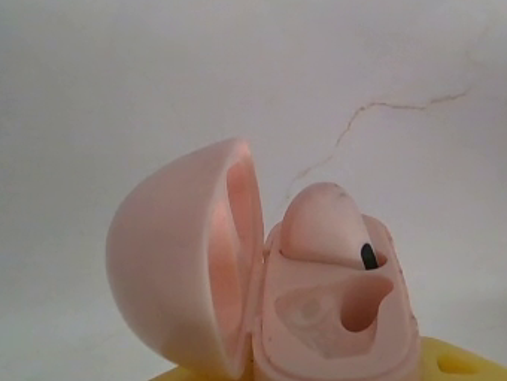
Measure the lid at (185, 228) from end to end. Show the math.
Actual size ≈ 2.8 cm
Edge pixels: (177, 363), (191, 153)
Size in the image = √((191 − 177)² + (363 − 153)²) = 210 px
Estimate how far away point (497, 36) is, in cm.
35.3
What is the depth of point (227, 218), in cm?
7.7
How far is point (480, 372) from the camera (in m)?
0.075
